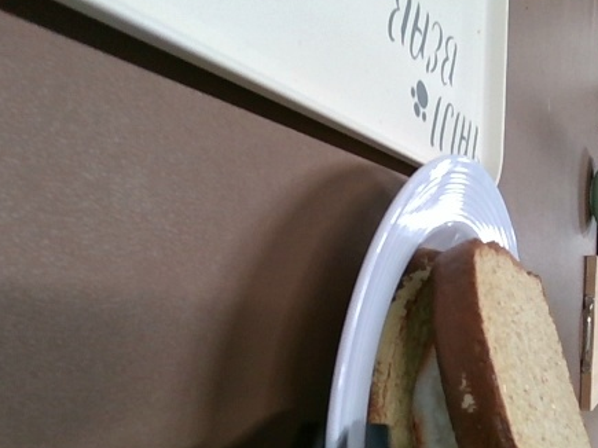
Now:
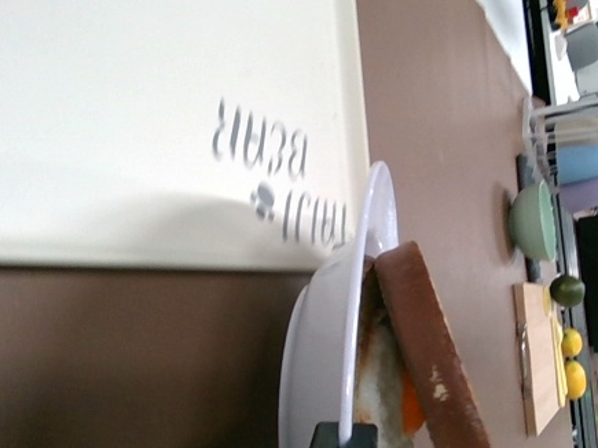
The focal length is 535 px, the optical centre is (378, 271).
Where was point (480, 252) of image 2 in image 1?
[567, 213]
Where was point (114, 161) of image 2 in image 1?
[314, 13]
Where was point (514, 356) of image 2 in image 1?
[579, 328]
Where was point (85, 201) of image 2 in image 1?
[290, 47]
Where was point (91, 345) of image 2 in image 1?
[281, 200]
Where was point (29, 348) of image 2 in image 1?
[235, 185]
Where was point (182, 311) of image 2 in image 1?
[351, 190]
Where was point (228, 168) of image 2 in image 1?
[398, 53]
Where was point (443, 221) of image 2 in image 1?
[544, 172]
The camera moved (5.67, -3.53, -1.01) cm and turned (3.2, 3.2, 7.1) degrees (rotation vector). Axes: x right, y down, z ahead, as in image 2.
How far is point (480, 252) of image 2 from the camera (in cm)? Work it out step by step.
Same point in image 1: (567, 213)
Lens distortion: small
Corrected for the turn = (567, 213) rotated by (-3.2, -3.2, -7.1) degrees = (527, 223)
Disparity in x = 527 - 480 = 47 px
Pixels from centre = 527 - 378 = 149 px
Depth = (focal length * move right - pixels from centre * move ahead) / disparity = (535 * 5.67 - 149 * (-1.01)) / 47 = (3033.45 - (-150.49)) / 47 = 3183.94 / 47 = 67.7 cm
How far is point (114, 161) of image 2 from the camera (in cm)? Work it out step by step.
Same point in image 1: (314, 13)
Lens distortion: small
Corrected for the turn = (314, 13) rotated by (-3.2, -3.2, -7.1) degrees = (256, 58)
Disparity in x = 256 - 114 = 142 px
Pixels from centre = 256 - 378 = -122 px
Depth = (focal length * move right - pixels from centre * move ahead) / disparity = (535 * 5.67 - (-122) * (-1.01)) / 142 = (3033.45 - 123.22) / 142 = 2910.23 / 142 = 20.5 cm
